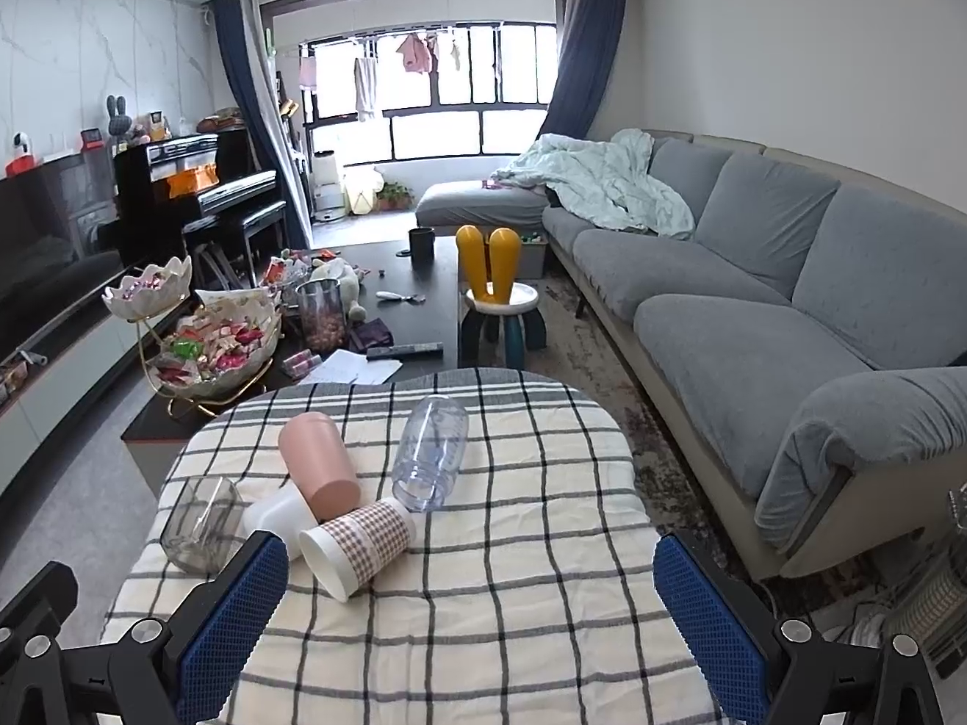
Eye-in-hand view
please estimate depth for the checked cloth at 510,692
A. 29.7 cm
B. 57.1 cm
A
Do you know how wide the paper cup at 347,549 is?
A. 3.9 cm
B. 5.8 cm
B
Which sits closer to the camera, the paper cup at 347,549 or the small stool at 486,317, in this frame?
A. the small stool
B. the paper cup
B
